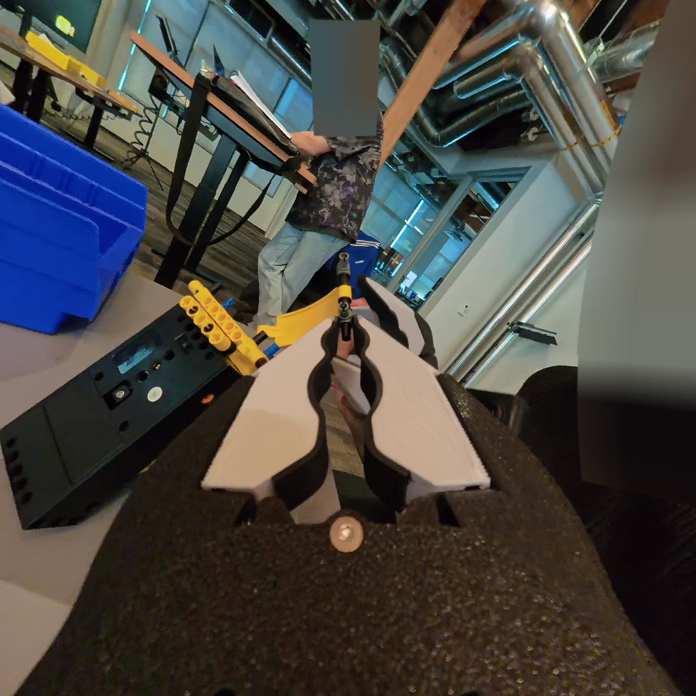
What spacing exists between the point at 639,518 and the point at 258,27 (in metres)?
6.764

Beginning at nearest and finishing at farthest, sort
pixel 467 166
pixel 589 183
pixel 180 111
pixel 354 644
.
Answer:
pixel 354 644
pixel 180 111
pixel 589 183
pixel 467 166

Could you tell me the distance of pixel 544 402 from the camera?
0.305 meters

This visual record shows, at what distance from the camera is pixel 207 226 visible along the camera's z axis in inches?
87.29

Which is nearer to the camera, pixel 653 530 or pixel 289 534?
pixel 289 534

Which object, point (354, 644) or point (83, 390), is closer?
point (354, 644)

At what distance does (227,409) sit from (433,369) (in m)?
0.065

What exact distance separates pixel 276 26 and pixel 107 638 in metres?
6.833

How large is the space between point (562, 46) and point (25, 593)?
9.048 ft

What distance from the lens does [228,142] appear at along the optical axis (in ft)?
4.088

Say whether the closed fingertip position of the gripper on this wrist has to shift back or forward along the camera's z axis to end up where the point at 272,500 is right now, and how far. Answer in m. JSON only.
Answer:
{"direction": "back", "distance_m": 0.093}

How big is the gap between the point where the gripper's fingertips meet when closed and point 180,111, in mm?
1752

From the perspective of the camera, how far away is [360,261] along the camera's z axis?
90.54 inches

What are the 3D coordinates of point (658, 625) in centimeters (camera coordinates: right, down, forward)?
(18.5, 16.5, 17.4)

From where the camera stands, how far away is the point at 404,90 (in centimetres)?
221.8

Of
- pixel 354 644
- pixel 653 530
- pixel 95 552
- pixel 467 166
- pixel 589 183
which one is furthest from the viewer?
pixel 467 166

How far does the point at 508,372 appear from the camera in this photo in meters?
2.662

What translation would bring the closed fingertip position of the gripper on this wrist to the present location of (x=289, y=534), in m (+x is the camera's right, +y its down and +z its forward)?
(-0.010, 0.047, -0.101)

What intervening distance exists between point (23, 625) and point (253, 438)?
0.136 m

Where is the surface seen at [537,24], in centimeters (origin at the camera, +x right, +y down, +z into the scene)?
(106.3, -181.2, 163.6)

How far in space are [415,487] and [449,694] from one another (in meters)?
0.031

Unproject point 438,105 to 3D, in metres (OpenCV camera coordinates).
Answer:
(0.980, -2.620, 3.152)

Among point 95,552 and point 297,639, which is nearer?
point 297,639

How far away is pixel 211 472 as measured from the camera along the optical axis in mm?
66

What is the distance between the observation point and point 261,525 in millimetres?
54

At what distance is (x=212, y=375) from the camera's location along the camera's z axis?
0.468ft

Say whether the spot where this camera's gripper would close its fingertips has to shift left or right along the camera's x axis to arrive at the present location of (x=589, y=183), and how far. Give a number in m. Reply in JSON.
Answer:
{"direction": "right", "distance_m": 2.019}
